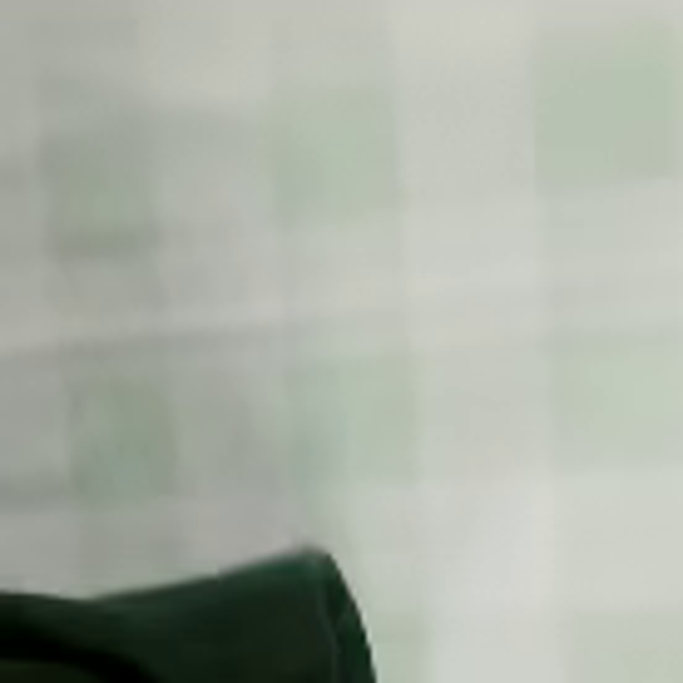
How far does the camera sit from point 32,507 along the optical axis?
37.9cm

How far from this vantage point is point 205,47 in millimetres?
374

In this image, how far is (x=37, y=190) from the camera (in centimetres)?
38.2

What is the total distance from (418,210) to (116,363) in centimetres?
11.0

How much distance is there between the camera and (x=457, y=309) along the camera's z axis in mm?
359

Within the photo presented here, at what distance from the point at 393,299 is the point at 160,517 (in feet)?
0.342

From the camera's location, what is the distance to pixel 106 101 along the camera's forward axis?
1.242ft

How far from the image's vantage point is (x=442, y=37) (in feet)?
1.191

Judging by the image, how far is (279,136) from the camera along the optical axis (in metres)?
0.370

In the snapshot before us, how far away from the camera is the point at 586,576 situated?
347mm

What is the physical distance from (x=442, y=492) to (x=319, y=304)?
71 millimetres

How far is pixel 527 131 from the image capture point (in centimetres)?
35.8

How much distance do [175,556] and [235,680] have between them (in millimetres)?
193

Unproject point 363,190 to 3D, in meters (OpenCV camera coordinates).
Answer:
(0.007, -0.047, 0.365)

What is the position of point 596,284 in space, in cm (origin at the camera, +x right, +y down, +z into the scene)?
(7.5, -1.6, 35.2)

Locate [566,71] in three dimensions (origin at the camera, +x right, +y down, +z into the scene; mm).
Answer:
(66, -79, 357)

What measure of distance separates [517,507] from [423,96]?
0.129 meters

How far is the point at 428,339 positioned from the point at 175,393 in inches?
3.29
